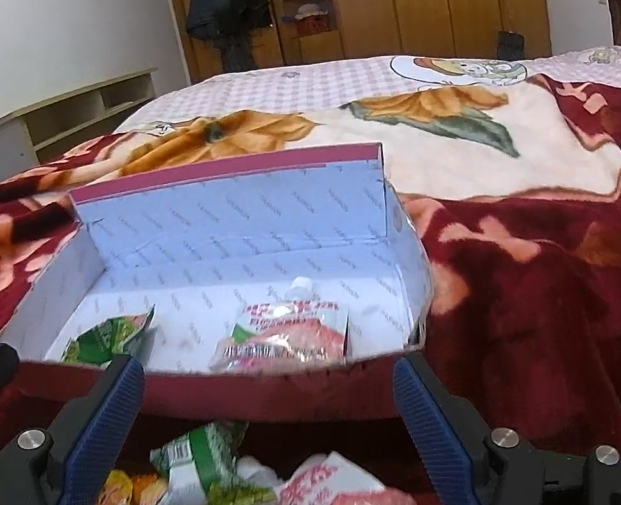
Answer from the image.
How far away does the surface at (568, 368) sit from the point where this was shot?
It's 15.9 cm away.
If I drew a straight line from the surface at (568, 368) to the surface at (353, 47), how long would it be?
About 279.6 cm, straight-line.
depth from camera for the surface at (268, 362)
Looks like 18.8 cm.
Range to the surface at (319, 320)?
The depth is 20.9 cm.
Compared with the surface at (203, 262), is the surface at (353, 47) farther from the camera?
yep
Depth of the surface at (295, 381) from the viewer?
Close to 17.0 cm.
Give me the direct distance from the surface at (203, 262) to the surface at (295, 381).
19.5 cm
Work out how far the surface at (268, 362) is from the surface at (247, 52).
About 336.0 cm.
